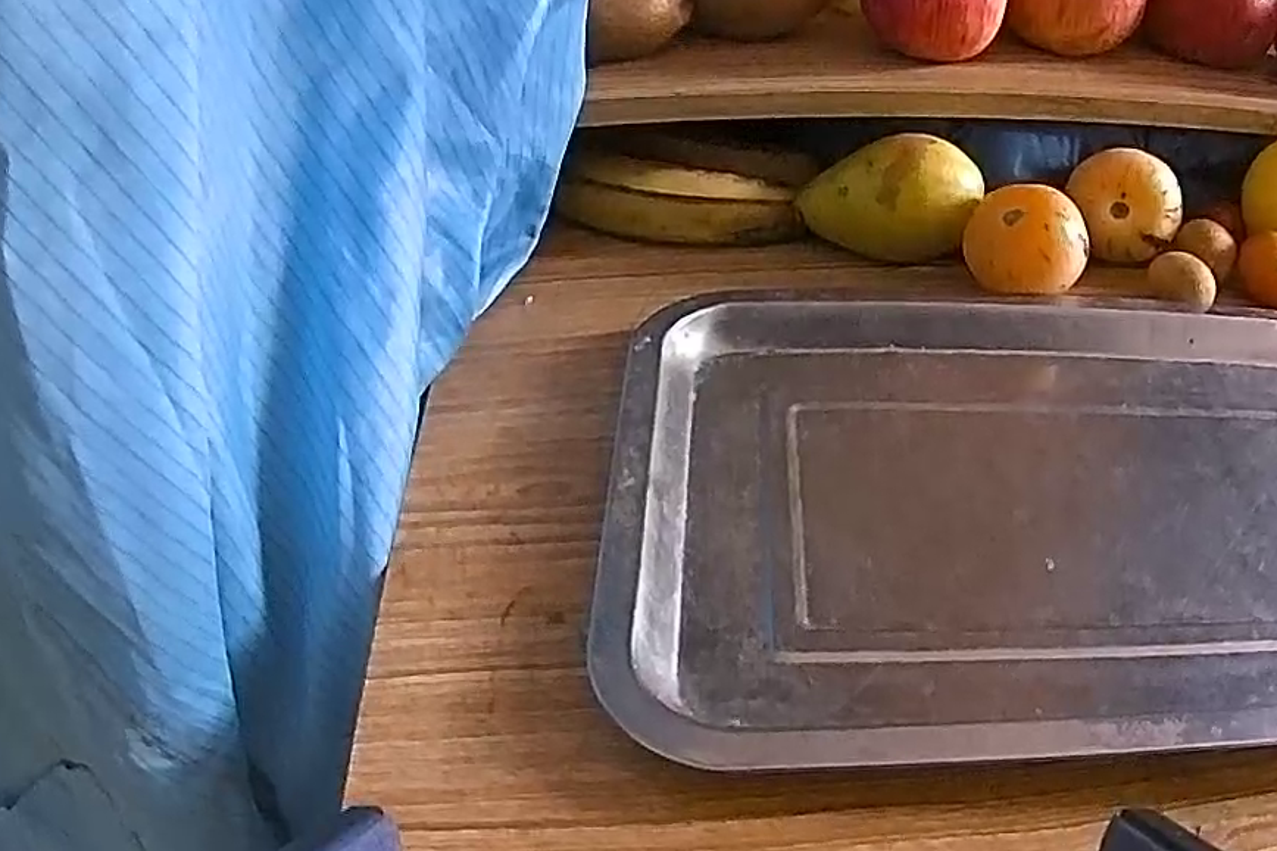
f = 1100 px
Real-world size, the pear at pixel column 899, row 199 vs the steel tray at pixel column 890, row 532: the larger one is the steel tray.
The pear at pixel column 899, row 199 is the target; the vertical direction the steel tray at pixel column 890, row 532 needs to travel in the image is up.
